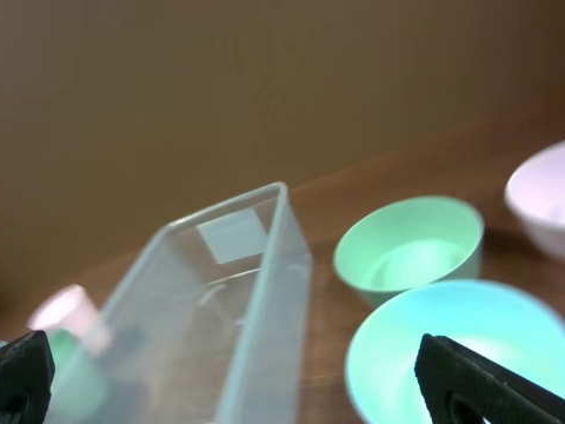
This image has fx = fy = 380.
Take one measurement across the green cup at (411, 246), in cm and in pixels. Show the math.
Actual span: about 12.0 cm
Edge pixels: (336, 269), (483, 225)
Span in pixels = sqrt((483 - 336)^2 + (269 - 225)^2) = 153 px
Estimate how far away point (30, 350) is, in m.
0.084
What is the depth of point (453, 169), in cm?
45.3
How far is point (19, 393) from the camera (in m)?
0.080
